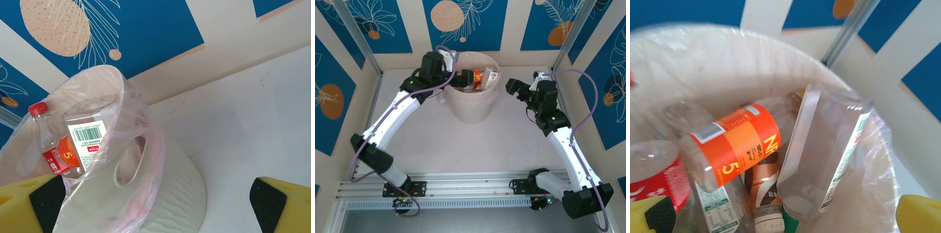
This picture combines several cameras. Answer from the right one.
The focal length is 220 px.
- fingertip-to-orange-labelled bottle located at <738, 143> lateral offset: left 41 mm
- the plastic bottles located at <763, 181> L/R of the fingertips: left
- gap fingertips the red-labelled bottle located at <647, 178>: 130 mm
